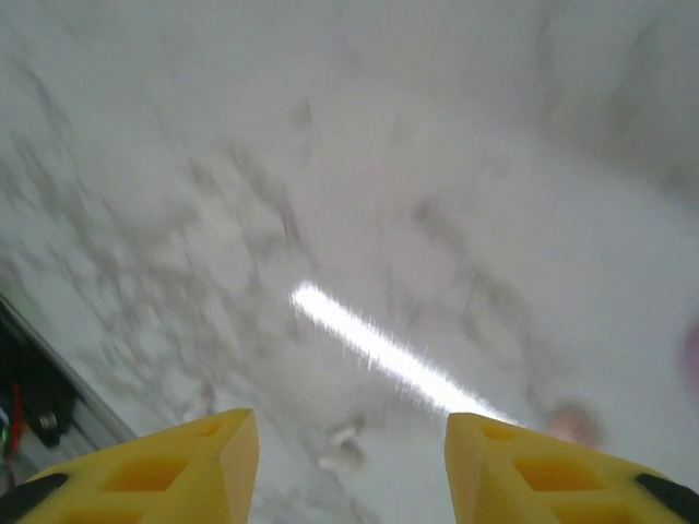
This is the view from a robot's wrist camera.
Input: Distance from camera: which is greater, the surface at x=62, y=468 or the surface at x=403, y=364? Tell me briefly.
Output: The surface at x=403, y=364, by depth.
Input: Which is nearer in depth, the surface at x=294, y=501 or the surface at x=687, y=283? Tell me briefly.
Output: Should be the surface at x=687, y=283.
Input: I need the actual distance from the surface at x=294, y=501 to the surface at x=261, y=187, not the on-screen one. Tell me briefly.
Output: 19.3 centimeters or so.
Input: Judging from the image, how far is the surface at x=687, y=283 from the surface at x=320, y=145? Answer in a sentence.
Output: It's about 17.1 centimeters.
Input: what's the gap in depth from the surface at x=685, y=173 to the surface at x=261, y=187
Tell me briefly.
Output: 9.0 centimeters, approximately.
Input: In the actual world, the surface at x=62, y=468 is how far from the surface at x=685, y=173? Answer in a sentence.
Output: The distance is about 20.0 centimeters.
Input: How far is the surface at x=320, y=145 from where the picture was taken? Tell me briefly.
Output: 22.5 centimeters.
